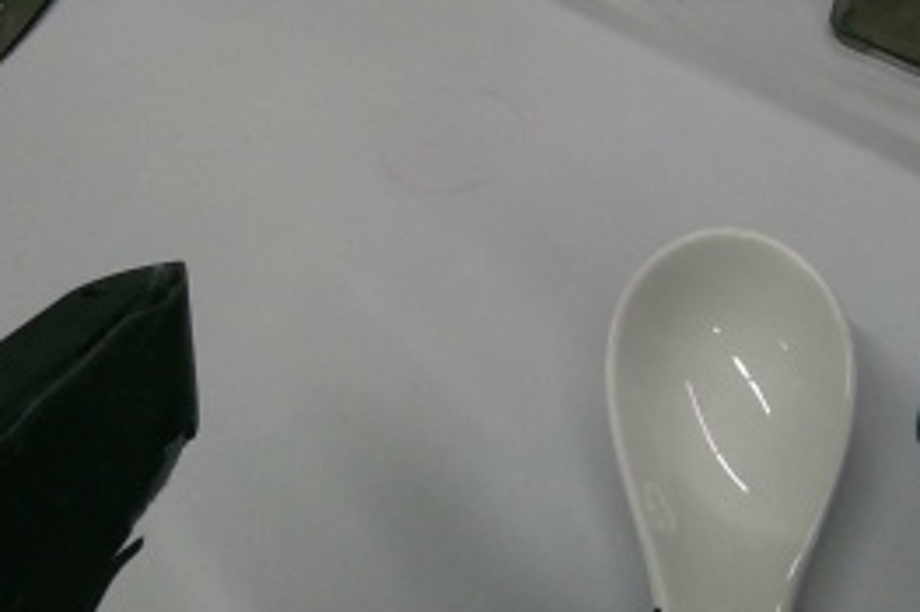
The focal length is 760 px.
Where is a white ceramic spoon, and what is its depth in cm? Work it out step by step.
Position in the image: (729, 340)
Edge pixels: (617, 440), (844, 440)
Span in pixels = 844 - 617 = 227 px
True span ~ 3.9 cm
Depth = focal length * true span / span in pixels = 760 * 3.9 / 227 = 13.1 cm
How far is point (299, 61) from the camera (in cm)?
23.8
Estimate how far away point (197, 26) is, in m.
0.26
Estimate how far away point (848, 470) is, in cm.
13.4
